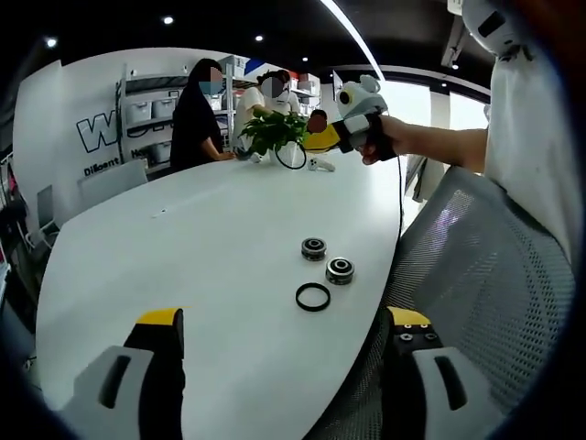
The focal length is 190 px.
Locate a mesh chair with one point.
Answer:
(467, 265)

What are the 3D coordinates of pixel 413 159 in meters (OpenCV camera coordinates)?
(0.651, -0.335, 0.823)

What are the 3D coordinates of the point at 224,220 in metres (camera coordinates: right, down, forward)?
(-0.151, -0.008, 0.437)

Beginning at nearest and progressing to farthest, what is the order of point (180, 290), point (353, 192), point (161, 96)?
point (180, 290) → point (353, 192) → point (161, 96)

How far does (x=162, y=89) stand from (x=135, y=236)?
274.0cm

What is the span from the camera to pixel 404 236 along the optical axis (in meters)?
0.35

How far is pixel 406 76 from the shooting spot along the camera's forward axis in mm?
3289

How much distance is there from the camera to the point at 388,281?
0.905ft

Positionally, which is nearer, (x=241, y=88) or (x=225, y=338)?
(x=225, y=338)

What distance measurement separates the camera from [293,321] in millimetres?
206

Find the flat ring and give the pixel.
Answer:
(312, 296)

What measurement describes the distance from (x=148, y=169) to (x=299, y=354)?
2304mm

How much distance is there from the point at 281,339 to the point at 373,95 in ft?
1.17

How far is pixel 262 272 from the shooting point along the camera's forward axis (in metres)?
0.28

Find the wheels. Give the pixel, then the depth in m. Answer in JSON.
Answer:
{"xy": [314, 248], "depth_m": 0.306}

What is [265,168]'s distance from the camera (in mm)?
924

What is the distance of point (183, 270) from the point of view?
27.9 cm

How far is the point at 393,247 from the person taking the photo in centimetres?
32.7

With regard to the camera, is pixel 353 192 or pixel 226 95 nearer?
pixel 353 192

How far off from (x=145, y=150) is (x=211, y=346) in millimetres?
2759
